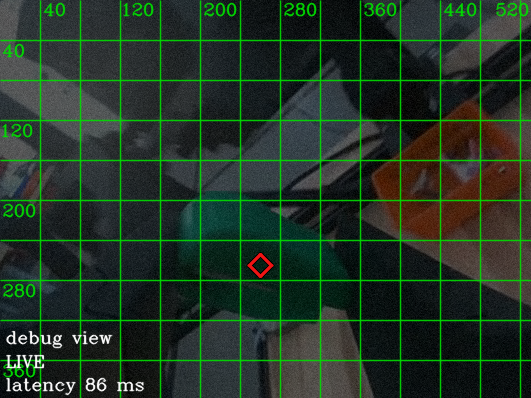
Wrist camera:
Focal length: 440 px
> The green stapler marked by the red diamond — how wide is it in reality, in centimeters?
2.3 cm
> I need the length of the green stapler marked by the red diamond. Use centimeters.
3.7 cm
